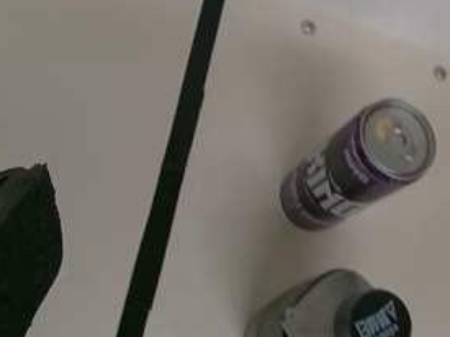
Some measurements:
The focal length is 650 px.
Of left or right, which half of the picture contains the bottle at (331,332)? Right.
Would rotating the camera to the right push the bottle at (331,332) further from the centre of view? No.
